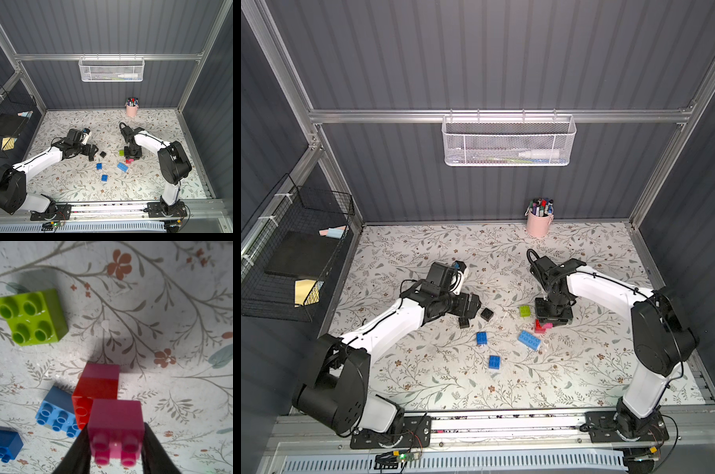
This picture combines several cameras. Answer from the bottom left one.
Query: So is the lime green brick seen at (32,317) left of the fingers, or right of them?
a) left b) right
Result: a)
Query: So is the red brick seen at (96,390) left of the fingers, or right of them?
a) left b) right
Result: a)
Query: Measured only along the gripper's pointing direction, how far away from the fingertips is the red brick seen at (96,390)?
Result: 1.5 cm
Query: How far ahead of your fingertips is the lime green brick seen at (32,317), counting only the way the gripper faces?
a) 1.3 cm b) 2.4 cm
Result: b)
